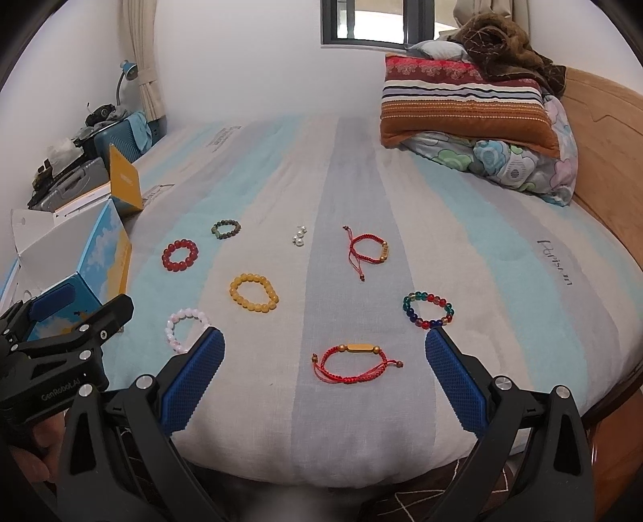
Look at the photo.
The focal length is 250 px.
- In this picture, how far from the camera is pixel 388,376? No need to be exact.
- Around 24 cm.
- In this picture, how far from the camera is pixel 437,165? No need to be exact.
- Around 75 cm.
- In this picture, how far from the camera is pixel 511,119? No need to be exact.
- Around 50 cm.
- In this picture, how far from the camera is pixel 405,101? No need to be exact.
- Around 71 cm.
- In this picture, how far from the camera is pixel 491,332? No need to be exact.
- Around 27 cm.
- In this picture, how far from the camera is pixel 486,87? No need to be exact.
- Around 56 cm.
